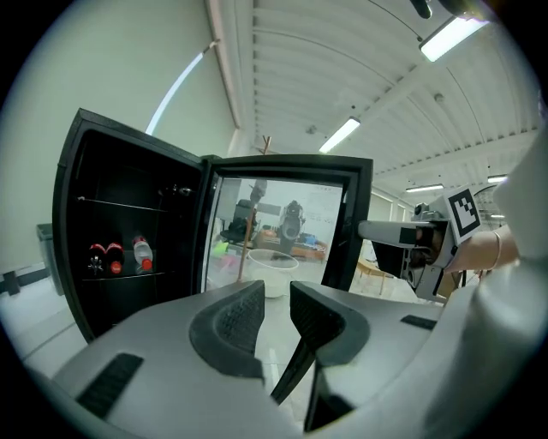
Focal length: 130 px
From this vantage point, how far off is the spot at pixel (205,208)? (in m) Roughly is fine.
0.33 m.

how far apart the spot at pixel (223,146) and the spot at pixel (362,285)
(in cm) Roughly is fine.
378 cm.

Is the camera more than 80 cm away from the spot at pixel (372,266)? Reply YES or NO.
YES.

